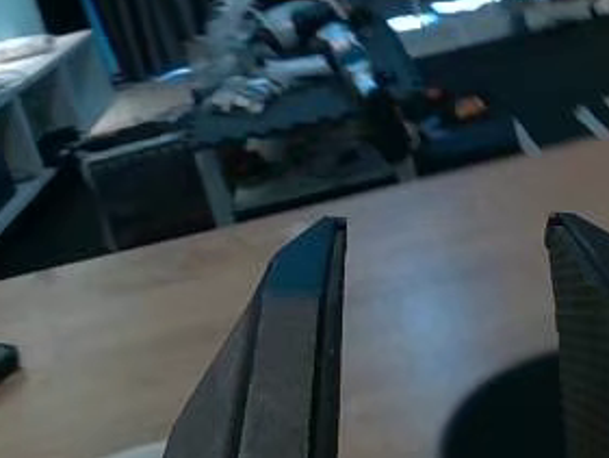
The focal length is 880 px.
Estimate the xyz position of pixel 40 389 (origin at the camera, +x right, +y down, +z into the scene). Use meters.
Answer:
(-0.146, 0.088, 0.513)

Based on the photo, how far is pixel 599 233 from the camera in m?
0.098

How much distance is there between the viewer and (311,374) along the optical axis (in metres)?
0.078

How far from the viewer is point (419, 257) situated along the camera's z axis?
526 mm

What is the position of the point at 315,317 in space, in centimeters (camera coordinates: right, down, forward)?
(0.1, 0.8, 8.3)

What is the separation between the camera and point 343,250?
9.7cm

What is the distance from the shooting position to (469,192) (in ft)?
1.970

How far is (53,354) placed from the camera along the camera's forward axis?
552mm

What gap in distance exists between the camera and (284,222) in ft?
2.175

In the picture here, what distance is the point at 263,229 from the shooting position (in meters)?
0.658

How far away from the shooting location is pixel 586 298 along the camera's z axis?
9.1 centimetres
